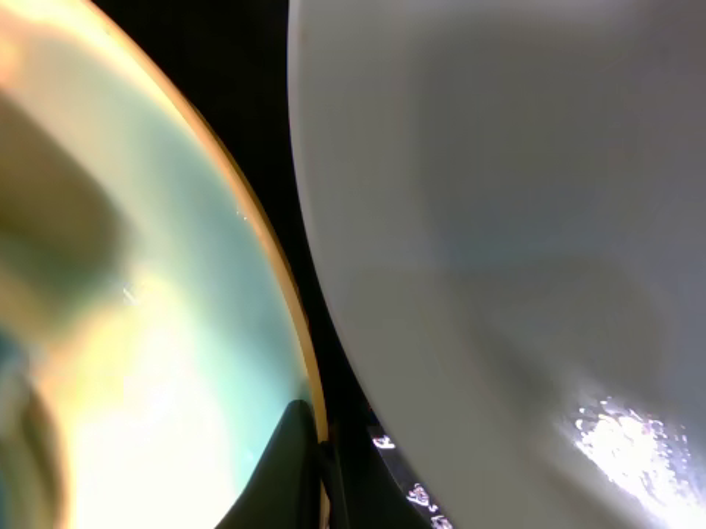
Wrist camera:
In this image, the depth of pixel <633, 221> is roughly 0.079 meters.
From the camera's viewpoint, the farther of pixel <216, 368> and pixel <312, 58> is pixel <216, 368>.
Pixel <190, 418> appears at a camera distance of 0.109 meters.
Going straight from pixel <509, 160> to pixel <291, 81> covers 0.038 meters.
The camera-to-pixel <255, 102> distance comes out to 0.085 meters.
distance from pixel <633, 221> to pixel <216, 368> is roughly 0.083 meters
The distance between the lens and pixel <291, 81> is 0.081 meters.
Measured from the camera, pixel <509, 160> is 0.079 meters away.
